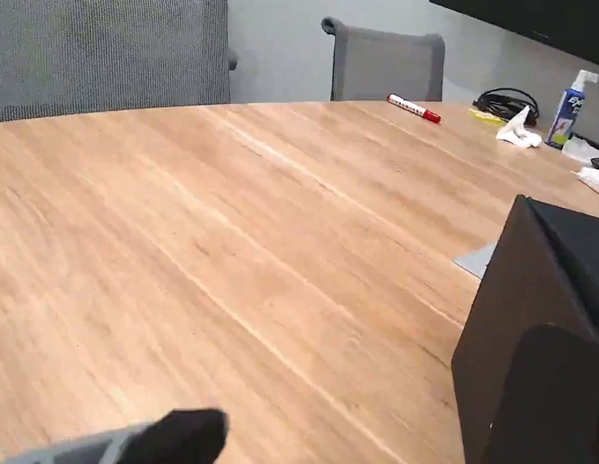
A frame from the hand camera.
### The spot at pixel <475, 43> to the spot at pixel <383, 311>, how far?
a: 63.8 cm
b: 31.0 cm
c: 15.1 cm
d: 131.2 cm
d

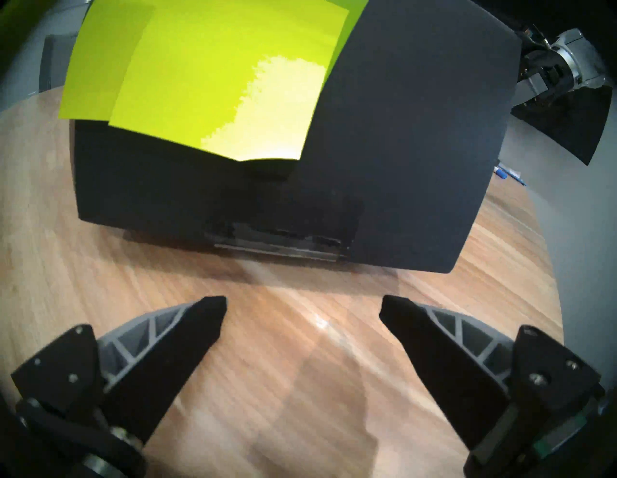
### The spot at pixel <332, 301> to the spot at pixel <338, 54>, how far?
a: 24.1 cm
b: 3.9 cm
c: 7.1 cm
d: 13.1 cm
d

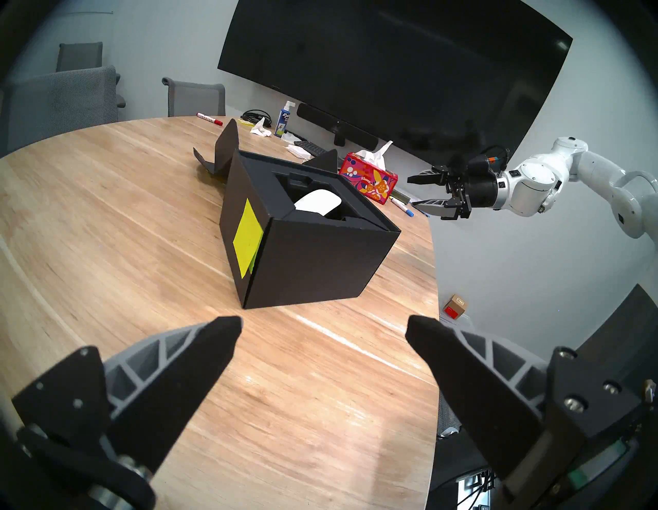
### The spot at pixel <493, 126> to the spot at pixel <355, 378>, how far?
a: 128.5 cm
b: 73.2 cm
a

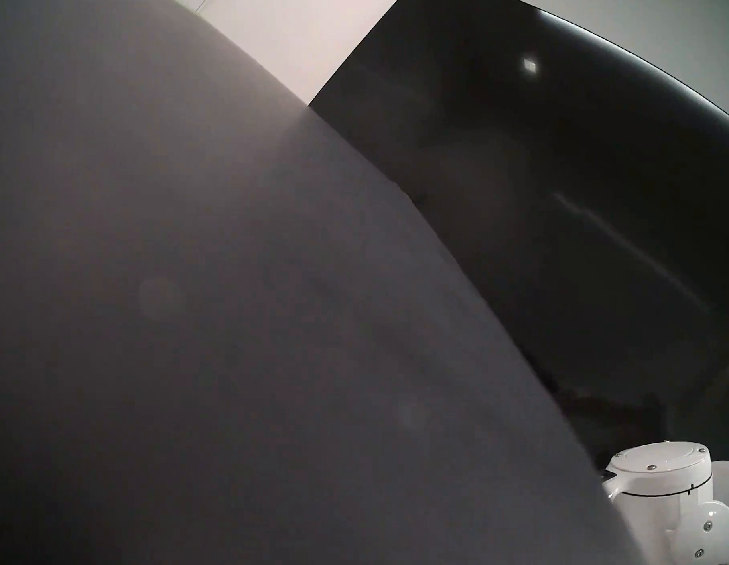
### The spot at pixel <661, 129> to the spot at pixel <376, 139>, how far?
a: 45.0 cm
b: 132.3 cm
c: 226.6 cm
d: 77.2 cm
d

